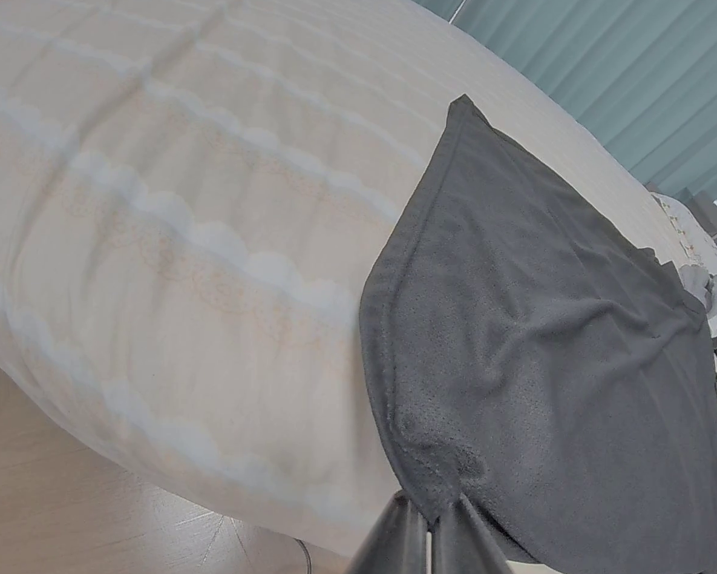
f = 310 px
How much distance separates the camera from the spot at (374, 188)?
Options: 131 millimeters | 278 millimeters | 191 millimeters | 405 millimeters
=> 191 millimeters
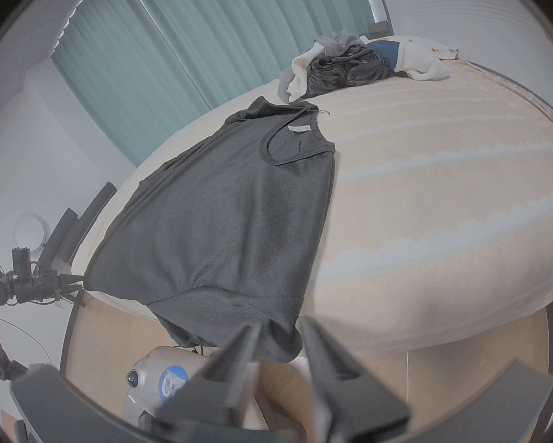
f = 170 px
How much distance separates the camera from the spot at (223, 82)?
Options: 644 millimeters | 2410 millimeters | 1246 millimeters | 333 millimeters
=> 1246 millimeters
